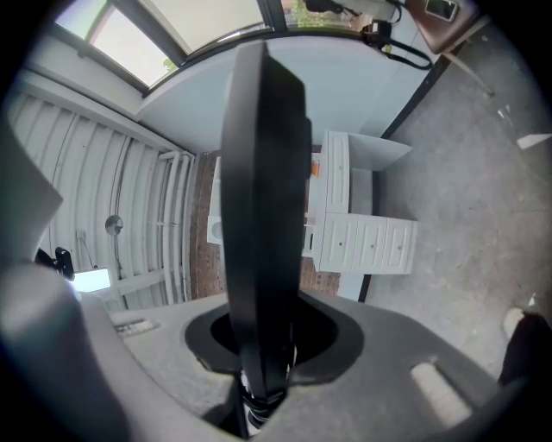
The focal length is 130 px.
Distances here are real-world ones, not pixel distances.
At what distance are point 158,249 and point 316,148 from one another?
265.9 centimetres

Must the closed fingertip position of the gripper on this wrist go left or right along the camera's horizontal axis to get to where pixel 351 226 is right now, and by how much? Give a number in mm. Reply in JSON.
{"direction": "right", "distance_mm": 485}

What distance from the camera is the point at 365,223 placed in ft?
2.46

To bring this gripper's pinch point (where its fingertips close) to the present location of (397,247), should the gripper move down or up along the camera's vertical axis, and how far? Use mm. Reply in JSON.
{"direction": "down", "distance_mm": 121}

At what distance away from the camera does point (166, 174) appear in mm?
1592

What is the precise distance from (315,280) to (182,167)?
7.578 feet

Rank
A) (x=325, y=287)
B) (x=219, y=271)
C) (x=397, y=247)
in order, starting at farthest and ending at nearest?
1. (x=219, y=271)
2. (x=325, y=287)
3. (x=397, y=247)

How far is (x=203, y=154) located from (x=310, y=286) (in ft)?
8.13

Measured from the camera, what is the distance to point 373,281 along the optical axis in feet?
3.89

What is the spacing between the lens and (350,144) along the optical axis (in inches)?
34.25

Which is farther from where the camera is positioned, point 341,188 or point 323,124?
point 323,124

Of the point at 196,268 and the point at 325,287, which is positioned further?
the point at 196,268

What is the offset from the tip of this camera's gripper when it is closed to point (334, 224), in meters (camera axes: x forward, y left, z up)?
(0.685, -0.373, 0.040)

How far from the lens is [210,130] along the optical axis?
1313 mm

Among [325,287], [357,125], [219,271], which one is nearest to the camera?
[357,125]

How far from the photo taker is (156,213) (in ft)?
4.96

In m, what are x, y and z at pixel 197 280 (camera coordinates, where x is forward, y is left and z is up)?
(1.797, 1.265, -0.945)

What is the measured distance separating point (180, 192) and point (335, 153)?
1.87m

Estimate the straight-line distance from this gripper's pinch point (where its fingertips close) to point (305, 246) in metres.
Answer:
1.32

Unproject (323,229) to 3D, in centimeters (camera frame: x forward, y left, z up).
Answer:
(80.5, -30.0, -4.6)

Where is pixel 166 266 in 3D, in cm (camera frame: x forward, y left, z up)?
(139.2, 147.7, -59.5)

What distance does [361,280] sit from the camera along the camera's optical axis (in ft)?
4.26

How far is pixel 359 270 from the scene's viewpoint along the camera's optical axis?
0.76 m

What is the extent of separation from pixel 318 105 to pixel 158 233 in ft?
8.26

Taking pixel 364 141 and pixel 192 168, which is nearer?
pixel 364 141

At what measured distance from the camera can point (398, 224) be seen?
0.70m

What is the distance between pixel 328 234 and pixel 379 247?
37.0 centimetres
